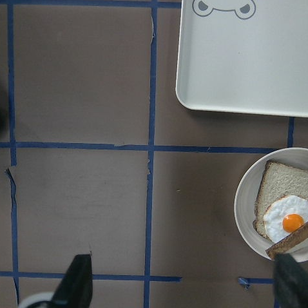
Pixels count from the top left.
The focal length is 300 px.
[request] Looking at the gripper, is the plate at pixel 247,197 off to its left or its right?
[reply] right
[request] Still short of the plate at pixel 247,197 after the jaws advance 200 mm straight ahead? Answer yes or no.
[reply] yes
